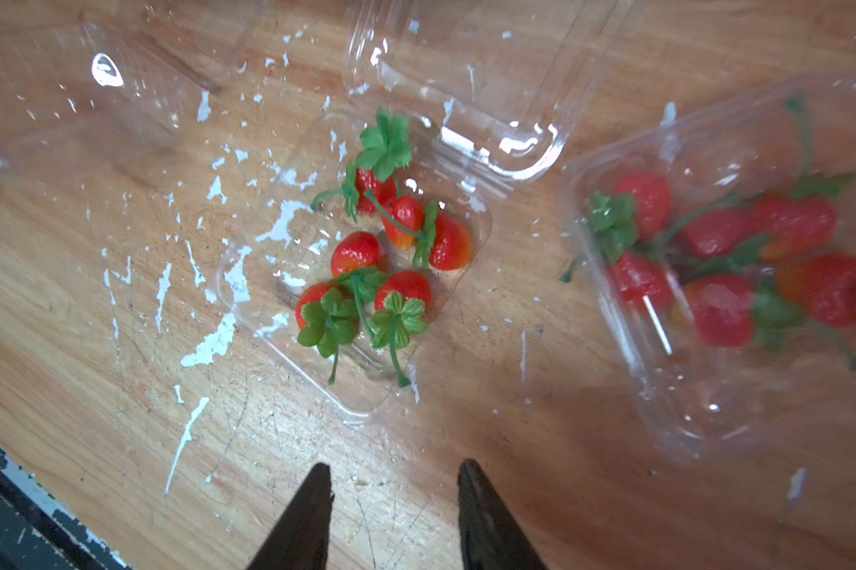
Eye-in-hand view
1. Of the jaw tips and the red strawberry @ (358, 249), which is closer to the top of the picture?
The red strawberry @ (358, 249).
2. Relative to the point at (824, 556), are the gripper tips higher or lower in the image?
Higher.
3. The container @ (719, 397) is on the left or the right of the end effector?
Right.
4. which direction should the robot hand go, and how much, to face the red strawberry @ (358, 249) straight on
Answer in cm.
2 cm left, then 3 cm up.
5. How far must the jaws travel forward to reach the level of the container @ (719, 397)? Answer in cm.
4 cm.
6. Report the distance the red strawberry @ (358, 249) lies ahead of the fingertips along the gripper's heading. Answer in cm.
9 cm.
